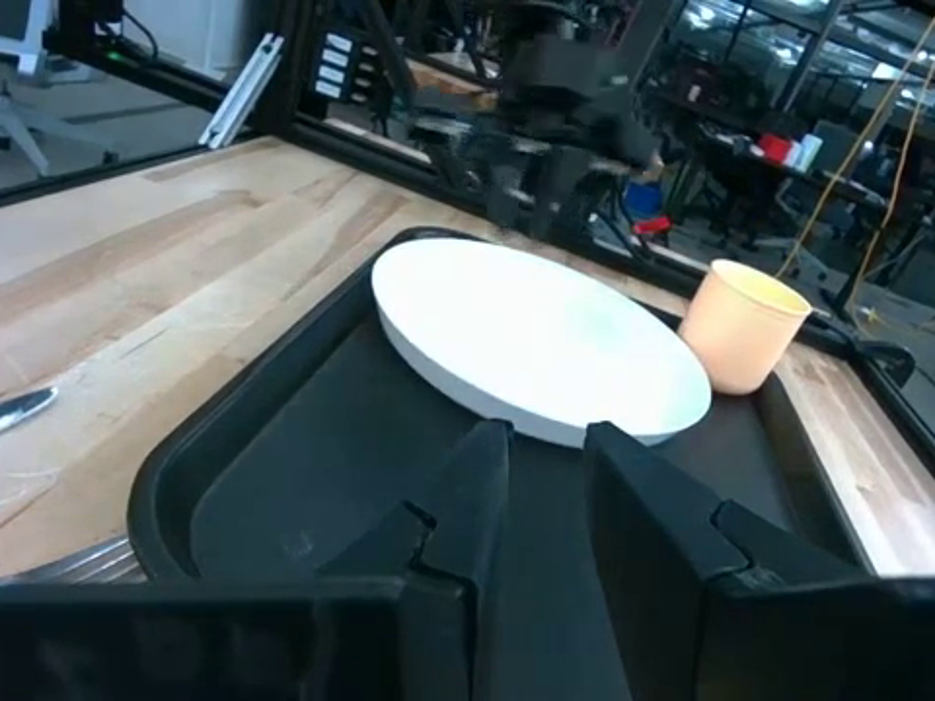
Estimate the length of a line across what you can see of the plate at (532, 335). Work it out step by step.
True size ≈ 23.9 cm
Edges: (373, 277), (701, 416)
Size in pixels = √((701 - 373)² + (416 - 277)²) = 356 px
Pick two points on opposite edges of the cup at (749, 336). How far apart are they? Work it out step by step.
True size ≈ 8.1 cm
Edges: (693, 301), (781, 356)
Size in pixels = √((781 - 693)² + (356 - 301)²) = 104 px
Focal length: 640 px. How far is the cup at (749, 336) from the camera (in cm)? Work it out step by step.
Distance = focal length × true size / size in pixels = 640 × 8.1 / 104 = 49.8 cm
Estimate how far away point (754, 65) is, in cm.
304.9
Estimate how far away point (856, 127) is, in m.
3.023
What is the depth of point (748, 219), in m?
3.301
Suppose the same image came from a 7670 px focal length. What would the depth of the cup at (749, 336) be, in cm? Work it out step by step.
Distance = focal length × true size / size in pixels = 7670 × 8.1 / 104 = 597.4 cm
